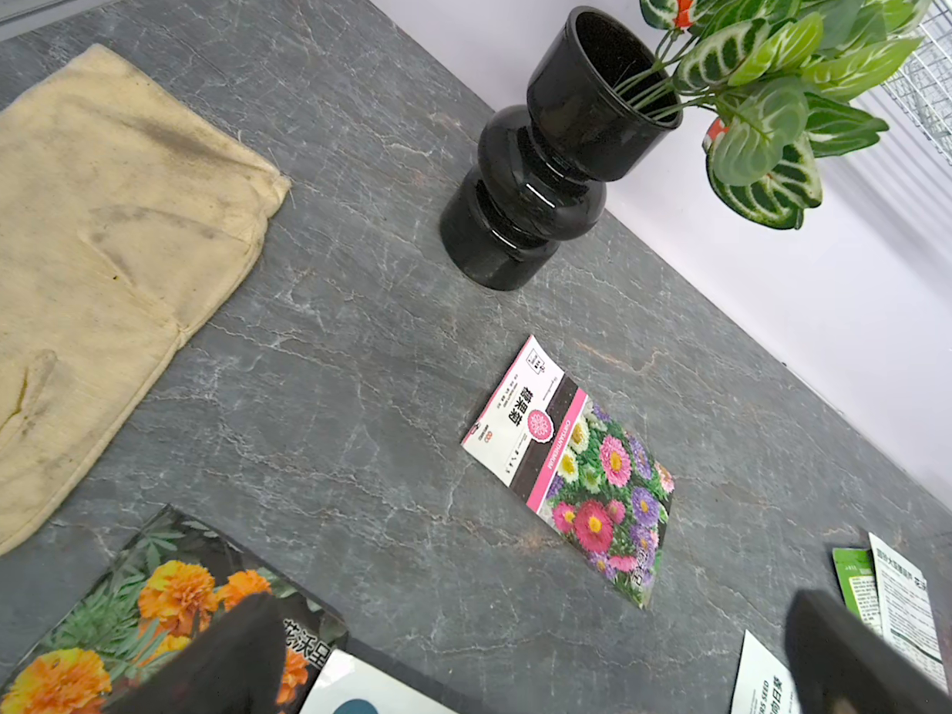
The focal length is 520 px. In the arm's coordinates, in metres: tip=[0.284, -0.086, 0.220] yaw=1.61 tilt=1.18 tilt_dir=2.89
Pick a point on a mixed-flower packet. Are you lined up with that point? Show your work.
Mixed-flower packet: at (545, 439)
Where the gripper would land if it went straight down: (262, 686)
Offset right in the picture ~ 0.156 m
Offset up in the picture ~ 0.149 m
Picture right, in the arm's axes = (cos(yaw), sin(yaw)) = (cos(1.61), sin(1.61)) = (-0.039, 0.999)
Picture up, in the arm's axes = (-sin(yaw), cos(yaw)) = (-0.999, -0.039)
Move = offset right * picture right + offset up * picture up = 0.156 * (-0.039, 0.999) + 0.149 * (-0.999, -0.039) = (-0.155, 0.150) m
Target = tip + move = (0.284, -0.086) + (-0.155, 0.150) = (0.129, 0.064) m
Distance to move = sqrt((-0.155)**2 + 0.150**2) = 0.216 m
Lined up (within 0.02 m)? 0.216 >= 0.02, so no
